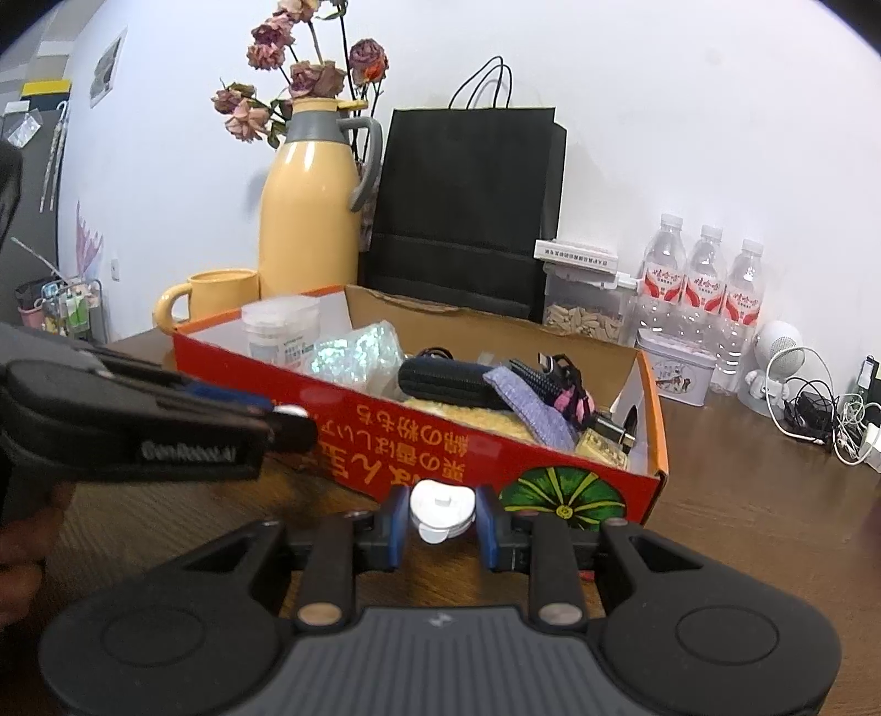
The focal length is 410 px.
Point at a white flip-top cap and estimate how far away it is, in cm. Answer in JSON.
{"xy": [441, 510], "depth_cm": 14.3}
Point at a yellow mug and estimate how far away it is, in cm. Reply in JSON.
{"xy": [212, 295], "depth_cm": 42.1}
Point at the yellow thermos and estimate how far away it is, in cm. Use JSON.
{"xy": [309, 215], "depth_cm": 44.0}
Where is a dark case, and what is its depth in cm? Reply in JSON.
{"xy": [446, 380], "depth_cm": 22.6}
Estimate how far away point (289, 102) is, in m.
0.439
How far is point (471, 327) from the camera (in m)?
0.399
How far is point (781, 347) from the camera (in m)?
0.406
